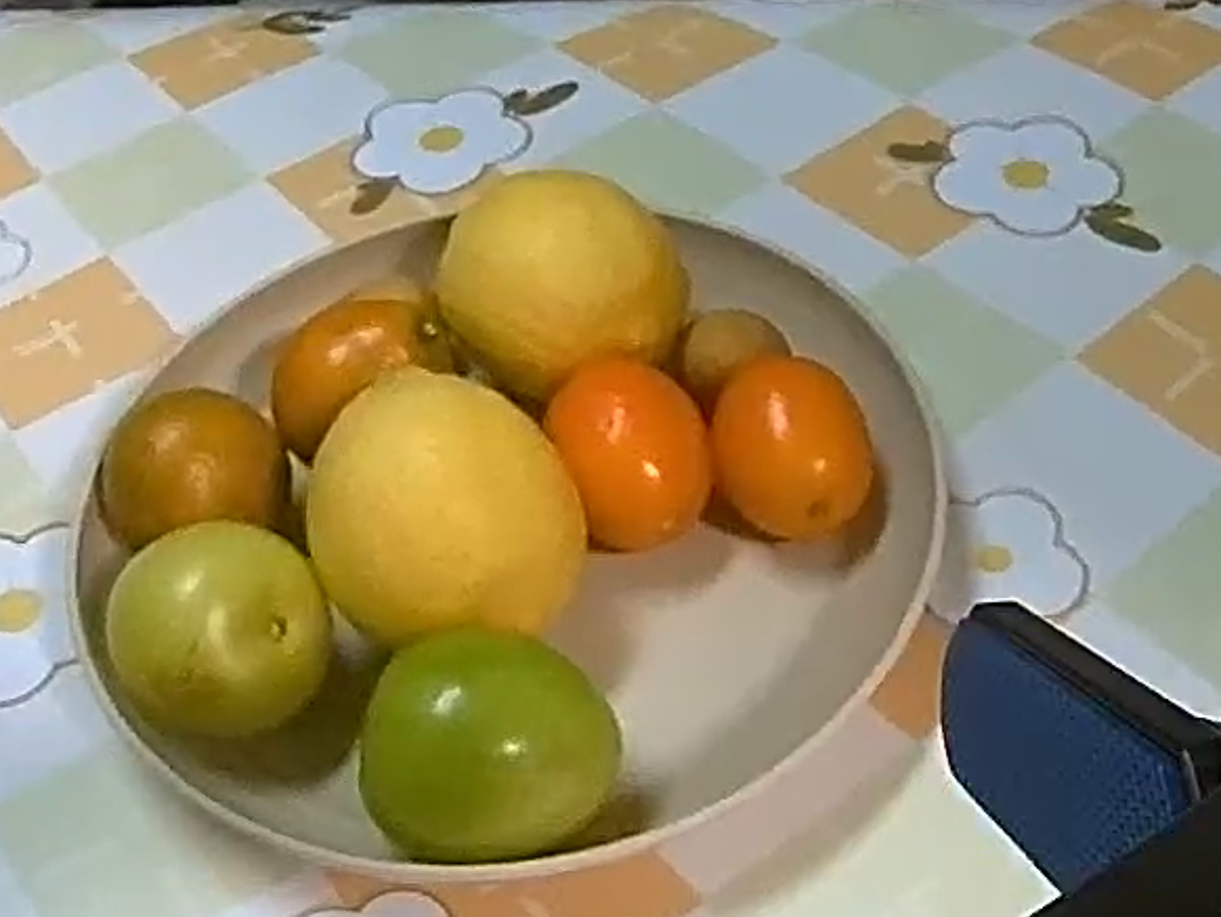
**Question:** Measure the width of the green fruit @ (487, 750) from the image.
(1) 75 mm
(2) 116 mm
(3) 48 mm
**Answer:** 3

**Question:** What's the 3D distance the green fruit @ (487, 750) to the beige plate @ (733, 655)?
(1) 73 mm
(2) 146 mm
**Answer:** 1

